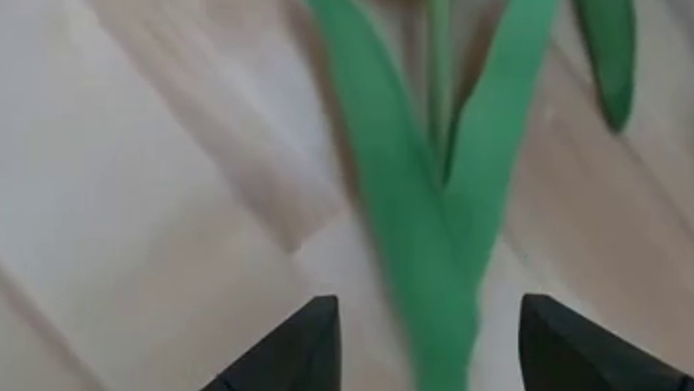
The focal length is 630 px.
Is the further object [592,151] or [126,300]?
[592,151]

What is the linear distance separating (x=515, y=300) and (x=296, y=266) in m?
0.050

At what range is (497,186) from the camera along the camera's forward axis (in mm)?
129

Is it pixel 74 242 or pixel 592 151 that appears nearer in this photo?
pixel 74 242

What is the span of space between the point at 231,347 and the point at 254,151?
0.041 m

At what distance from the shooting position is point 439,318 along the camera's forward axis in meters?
0.127

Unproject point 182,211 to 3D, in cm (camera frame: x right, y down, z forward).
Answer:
(-3.3, 0.3, 12.9)

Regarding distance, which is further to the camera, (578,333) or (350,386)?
(350,386)

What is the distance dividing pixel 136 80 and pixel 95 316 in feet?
0.157

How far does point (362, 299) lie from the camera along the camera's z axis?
0.440ft

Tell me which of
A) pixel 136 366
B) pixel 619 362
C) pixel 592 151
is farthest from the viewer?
pixel 592 151

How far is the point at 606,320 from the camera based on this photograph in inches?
5.68

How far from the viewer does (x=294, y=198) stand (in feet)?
0.438

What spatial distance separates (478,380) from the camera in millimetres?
137

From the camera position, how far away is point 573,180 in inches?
5.74

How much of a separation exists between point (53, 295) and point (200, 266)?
0.028 m

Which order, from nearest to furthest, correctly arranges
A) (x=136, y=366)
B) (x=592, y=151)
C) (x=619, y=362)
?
1. (x=619, y=362)
2. (x=136, y=366)
3. (x=592, y=151)

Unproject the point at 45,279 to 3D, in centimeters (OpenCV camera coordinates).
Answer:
(-5.8, 1.6, 12.3)

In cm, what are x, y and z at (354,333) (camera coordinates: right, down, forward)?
(0.2, 2.9, 13.3)

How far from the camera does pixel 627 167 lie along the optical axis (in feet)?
0.488

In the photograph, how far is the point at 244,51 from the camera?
0.134 m

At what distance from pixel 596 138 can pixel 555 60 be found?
0.068ft
